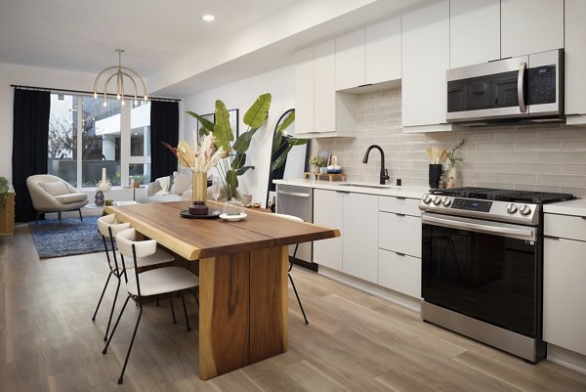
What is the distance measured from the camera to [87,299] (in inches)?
142

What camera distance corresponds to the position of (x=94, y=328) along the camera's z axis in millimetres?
2994

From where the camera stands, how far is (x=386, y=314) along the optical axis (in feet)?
11.0

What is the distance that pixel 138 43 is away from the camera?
5965 mm

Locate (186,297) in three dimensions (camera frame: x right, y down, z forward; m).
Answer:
(-0.93, 0.88, 3.69)

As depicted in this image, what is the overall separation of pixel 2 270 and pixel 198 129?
15.1 ft

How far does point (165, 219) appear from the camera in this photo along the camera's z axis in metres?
3.03

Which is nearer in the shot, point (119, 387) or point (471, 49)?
point (119, 387)

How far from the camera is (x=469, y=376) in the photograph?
2.40 m

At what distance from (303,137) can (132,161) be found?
16.9 feet

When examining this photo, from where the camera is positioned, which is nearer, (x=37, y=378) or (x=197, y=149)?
(x=37, y=378)

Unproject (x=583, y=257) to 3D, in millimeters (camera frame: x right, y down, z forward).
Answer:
(1608, 341, 2350)

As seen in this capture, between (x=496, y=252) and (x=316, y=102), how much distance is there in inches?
105

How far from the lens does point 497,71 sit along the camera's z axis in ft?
9.70

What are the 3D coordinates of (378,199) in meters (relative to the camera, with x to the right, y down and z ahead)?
(0.74, 0.03, 3.66)

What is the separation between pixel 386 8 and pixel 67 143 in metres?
6.98

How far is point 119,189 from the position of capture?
8.50m

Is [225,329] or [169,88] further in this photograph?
[169,88]

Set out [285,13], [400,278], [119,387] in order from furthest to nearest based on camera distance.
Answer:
[285,13]
[400,278]
[119,387]

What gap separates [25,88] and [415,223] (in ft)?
24.1

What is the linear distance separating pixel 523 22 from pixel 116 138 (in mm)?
7834

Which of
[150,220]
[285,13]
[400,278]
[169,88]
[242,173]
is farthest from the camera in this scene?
[169,88]

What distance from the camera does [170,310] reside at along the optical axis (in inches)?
134
